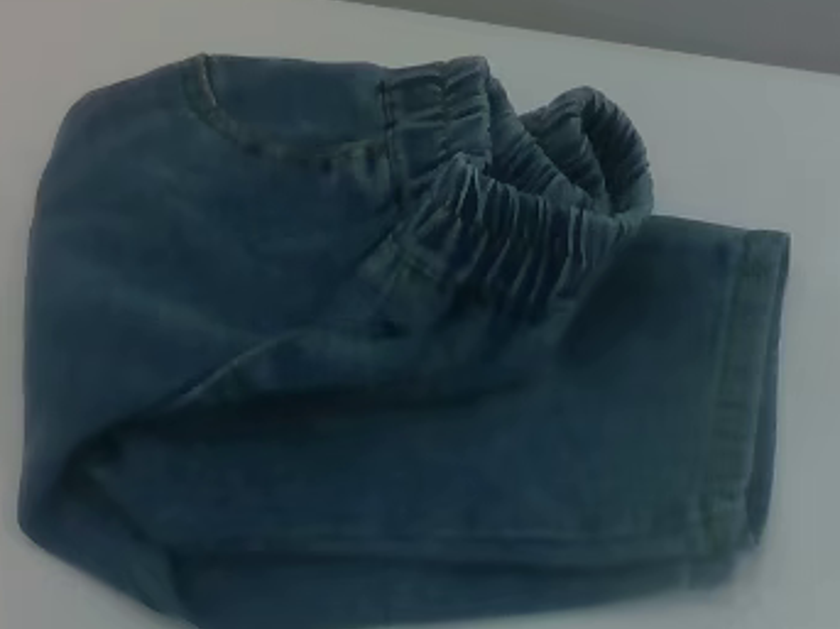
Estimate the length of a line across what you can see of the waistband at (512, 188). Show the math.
True size ≈ 9.9 cm
Opposite edges: (402, 188), (650, 188)
Size in pixels = 650 − 402 = 248 px
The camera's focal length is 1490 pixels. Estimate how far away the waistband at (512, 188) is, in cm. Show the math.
Distance = focal length × true size / size in pixels = 1490 × 9.9 / 248 = 59.5 cm
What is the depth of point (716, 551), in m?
0.54
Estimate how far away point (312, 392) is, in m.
0.55
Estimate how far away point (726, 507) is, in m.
0.55
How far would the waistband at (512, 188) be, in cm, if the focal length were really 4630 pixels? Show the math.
Distance = focal length × true size / size in pixels = 4630 × 9.9 / 248 = 184.8 cm
